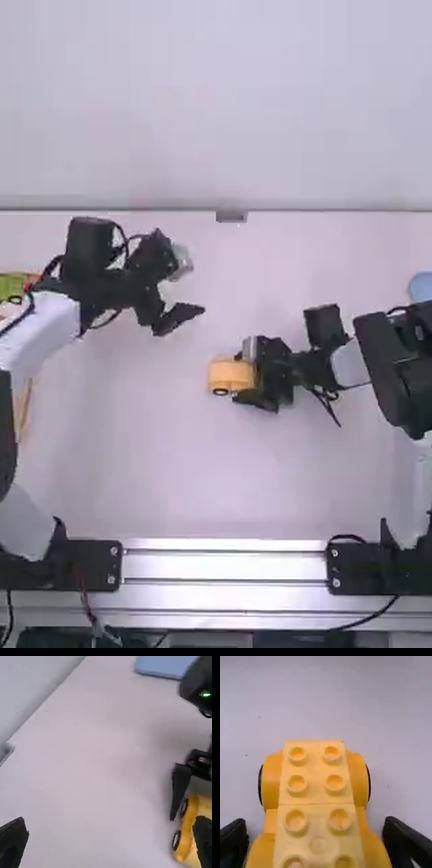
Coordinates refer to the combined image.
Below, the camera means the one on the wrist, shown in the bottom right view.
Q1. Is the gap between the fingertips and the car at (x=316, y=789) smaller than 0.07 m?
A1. yes

